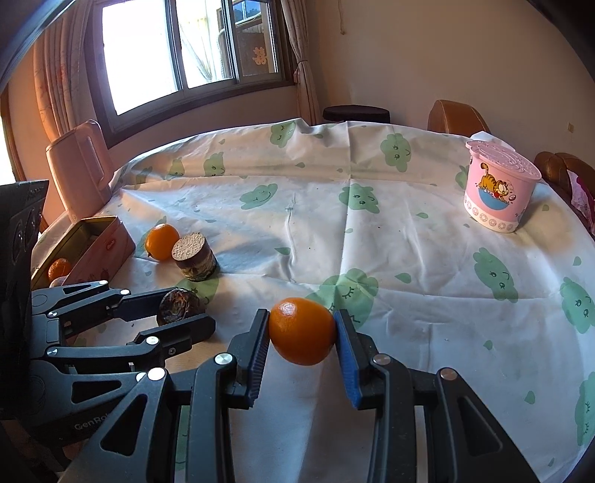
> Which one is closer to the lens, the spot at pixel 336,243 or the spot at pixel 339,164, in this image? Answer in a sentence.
The spot at pixel 336,243 is closer to the camera.
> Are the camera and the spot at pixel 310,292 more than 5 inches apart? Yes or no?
Yes
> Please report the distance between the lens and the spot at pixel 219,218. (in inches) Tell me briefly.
10.0 inches, roughly.
